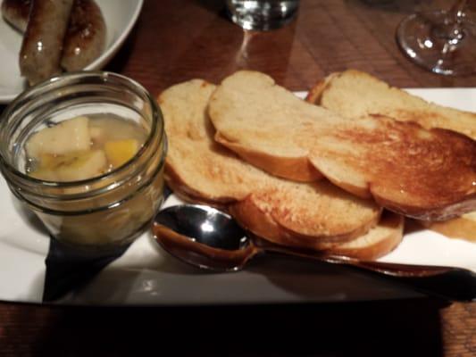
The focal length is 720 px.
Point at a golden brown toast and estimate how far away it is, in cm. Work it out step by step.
Position in the image: (262, 188)
Edges: (158, 101), (381, 254)
Apparent size = sqrt((381 - 158)^2 + (254 - 101)^2) = 270 px
Real size ≈ 12.8 cm
Distance = focal length * real size / apparent size = 720 * 12.8 / 270 = 34.1 cm
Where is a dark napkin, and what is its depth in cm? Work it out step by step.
Position in the image: (75, 266)
Edges: (44, 286), (171, 192)
Apparent size = sqrt((171 - 44)^2 + (286 - 192)^2) = 158 px
Real size ≈ 6.9 cm
Distance = focal length * real size / apparent size = 720 * 6.9 / 158 = 31.4 cm
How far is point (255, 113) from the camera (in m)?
0.362
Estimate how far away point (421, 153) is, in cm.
33.8
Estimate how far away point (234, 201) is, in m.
0.338
